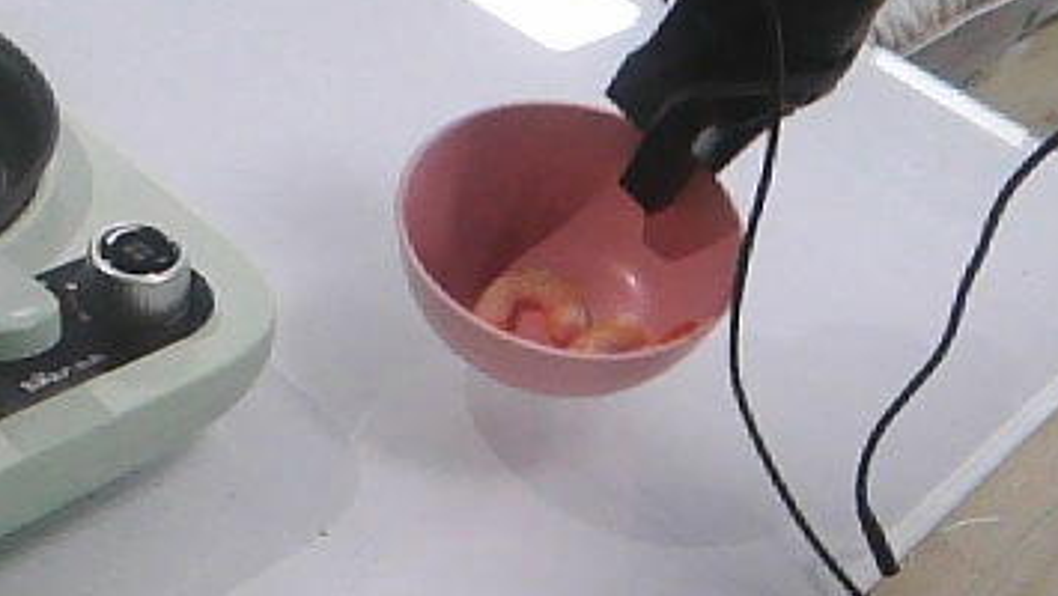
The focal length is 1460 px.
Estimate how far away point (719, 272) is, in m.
0.58
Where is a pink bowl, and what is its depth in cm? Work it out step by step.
Location: (511, 174)
Edges: (403, 250), (734, 250)
Size in pixels = 734 − 403 = 331 px
Real size ≈ 13.4 cm
Depth = focal length × real size ÷ size in pixels = 1460 × 13.4 ÷ 331 = 59.1 cm
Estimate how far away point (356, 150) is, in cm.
69.4
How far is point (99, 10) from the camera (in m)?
0.73
